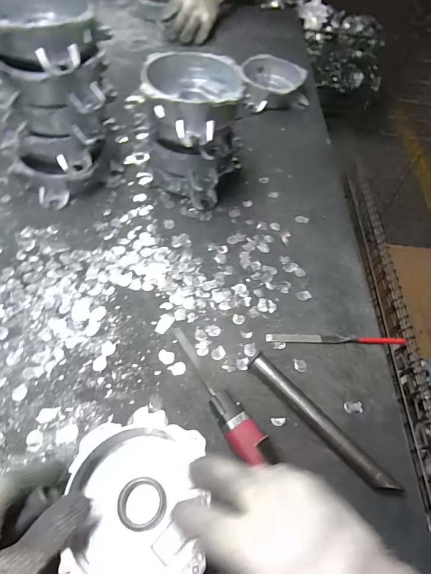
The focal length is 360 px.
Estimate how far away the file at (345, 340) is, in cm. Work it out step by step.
Opposite edges: (265, 338), (407, 342)
Real span ≈ 17.5 cm
Span in pixels = √((407 - 265)² + (342 - 338)²) = 142 px
Distance from the camera = focal length · real span / span in pixels = 360 · 17.5 / 142 = 44.4 cm
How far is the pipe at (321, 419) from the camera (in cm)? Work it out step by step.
Opposite edges: (251, 358), (390, 491)
Real span ≈ 20.6 cm
Span in pixels = √((390 - 251)² + (491 - 358)²) = 192 px
Distance from the camera = focal length · real span / span in pixels = 360 · 20.6 / 192 = 38.6 cm
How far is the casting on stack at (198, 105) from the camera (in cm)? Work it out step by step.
Opposite edges: (204, 52), (205, 158)
Real span ≈ 13.8 cm
Span in pixels = √((205 - 204)² + (158 - 52)²) = 106 px
Distance from the camera = focal length · real span / span in pixels = 360 · 13.8 / 106 = 46.9 cm
